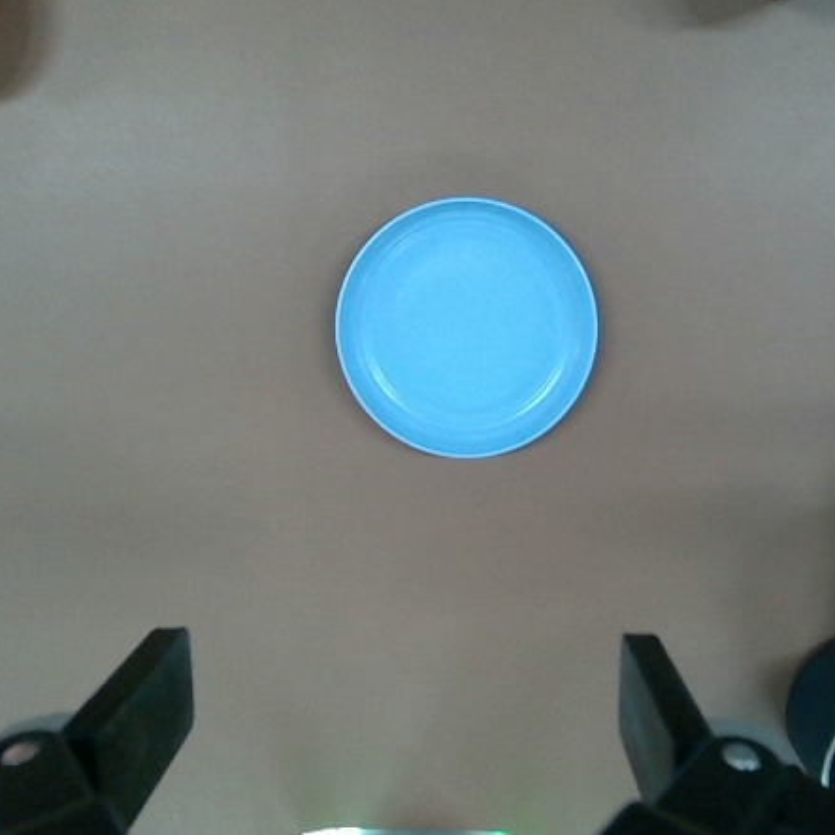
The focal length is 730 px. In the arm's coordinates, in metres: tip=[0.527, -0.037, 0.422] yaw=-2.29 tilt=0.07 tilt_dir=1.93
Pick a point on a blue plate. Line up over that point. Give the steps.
Blue plate: at (466, 321)
Spot straight below the gripper: (458, 370)
Offset right in the picture ~ 0.007 m
Offset up in the picture ~ 0.038 m
Picture right, in the arm's axes = (cos(yaw), sin(yaw)) = (cos(-2.29), sin(-2.29)) = (-0.659, -0.752)
Picture up, in the arm's axes = (-sin(yaw), cos(yaw)) = (0.752, -0.659)
Move = offset right * picture right + offset up * picture up = 0.007 * (-0.659, -0.752) + 0.038 * (0.752, -0.659) = (0.024, -0.030) m
Target = tip + move = (0.527, -0.037) + (0.024, -0.030) = (0.551, -0.067) m
Length of the move = sqrt(0.024**2 + (-0.030)**2) = 0.038 m
Lined up before moving (within 0.02 m)? 0.038 >= 0.02, so no
